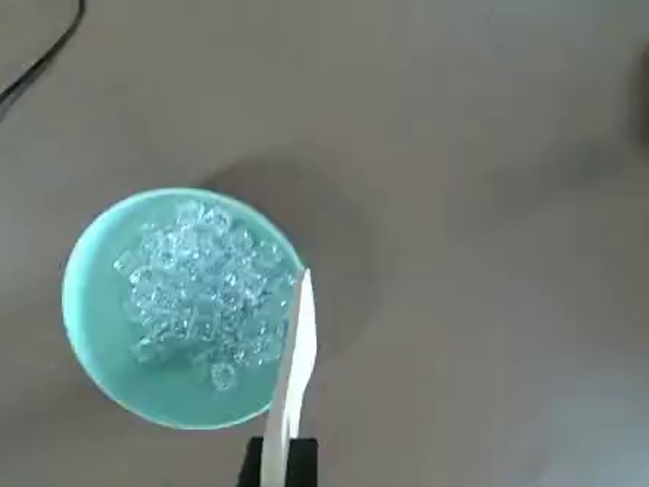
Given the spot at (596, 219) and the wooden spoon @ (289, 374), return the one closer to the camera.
I'd say the wooden spoon @ (289, 374).
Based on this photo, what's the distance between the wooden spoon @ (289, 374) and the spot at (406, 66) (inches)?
Just about 14.6 in.
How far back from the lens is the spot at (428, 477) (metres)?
Estimated at 0.569 m.
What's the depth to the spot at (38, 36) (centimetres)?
Somewhere near 48.4 cm.
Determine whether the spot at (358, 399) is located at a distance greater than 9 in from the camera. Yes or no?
Yes.
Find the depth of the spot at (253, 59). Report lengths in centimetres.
48.1 cm or so.
